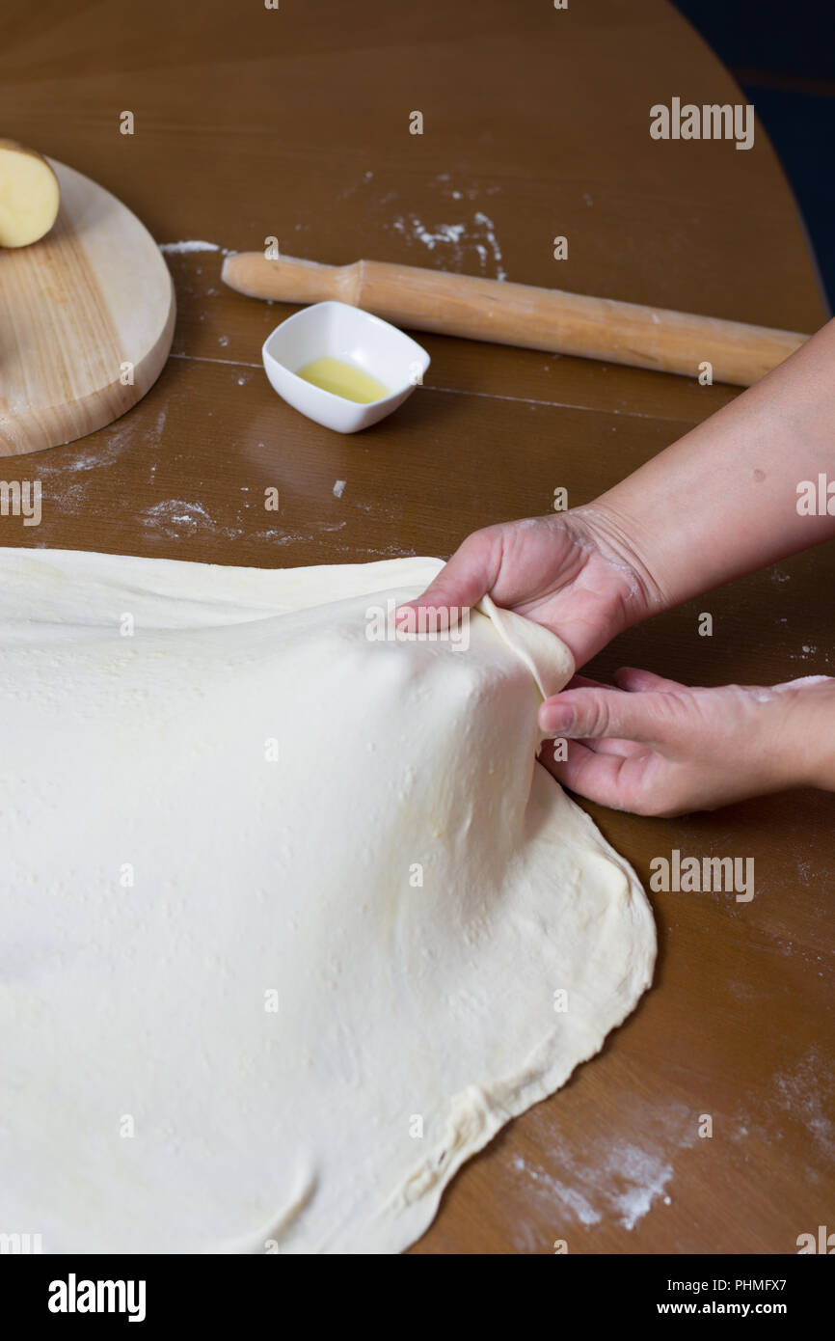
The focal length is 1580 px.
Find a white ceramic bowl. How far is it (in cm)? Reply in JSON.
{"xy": [350, 349], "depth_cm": 97.9}
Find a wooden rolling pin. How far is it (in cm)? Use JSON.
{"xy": [525, 316], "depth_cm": 99.9}
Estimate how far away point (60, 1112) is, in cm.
69.5
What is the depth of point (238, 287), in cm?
100.1
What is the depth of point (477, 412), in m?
0.990
